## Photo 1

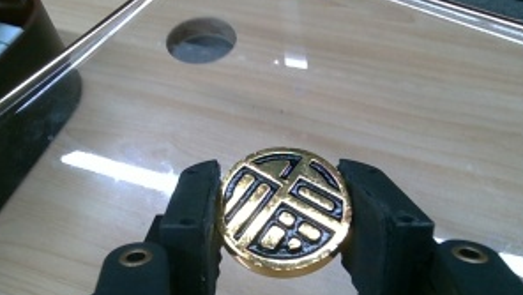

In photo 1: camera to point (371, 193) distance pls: 8.1 cm.
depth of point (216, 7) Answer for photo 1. 29.9 cm.
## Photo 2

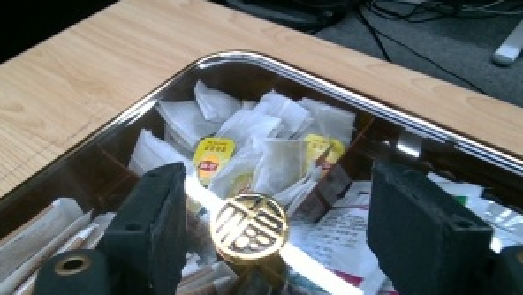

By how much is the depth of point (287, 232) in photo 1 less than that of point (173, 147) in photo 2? 16.4 cm.
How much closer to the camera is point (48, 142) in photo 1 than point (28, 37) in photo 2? 84.8 cm.
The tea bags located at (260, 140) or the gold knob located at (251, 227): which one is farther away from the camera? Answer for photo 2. The tea bags.
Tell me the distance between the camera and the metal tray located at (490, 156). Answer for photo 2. 20.8 cm.
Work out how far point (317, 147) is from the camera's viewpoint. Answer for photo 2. 23.3 cm.
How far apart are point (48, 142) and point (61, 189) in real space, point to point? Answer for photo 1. 3.4 cm.
